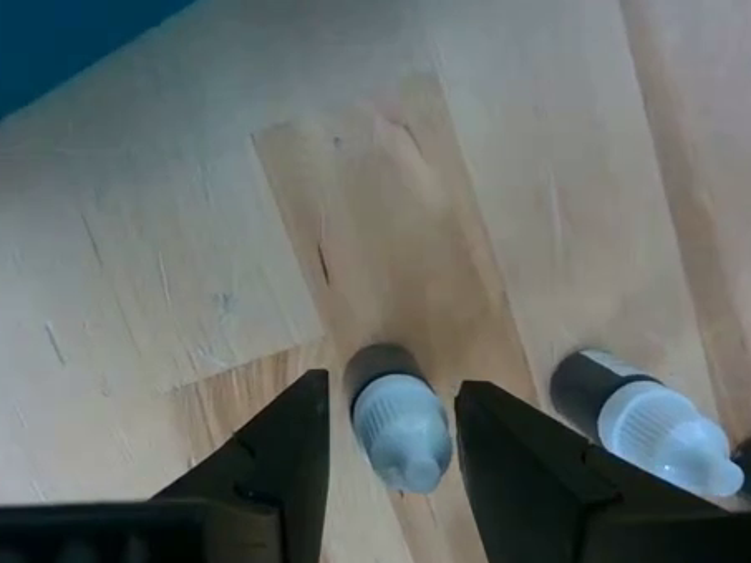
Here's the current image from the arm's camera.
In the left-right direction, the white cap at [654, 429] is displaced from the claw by 4.5 cm to the right.
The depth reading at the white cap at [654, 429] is 9.7 cm.
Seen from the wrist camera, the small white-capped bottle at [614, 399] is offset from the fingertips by 4.3 cm to the right.
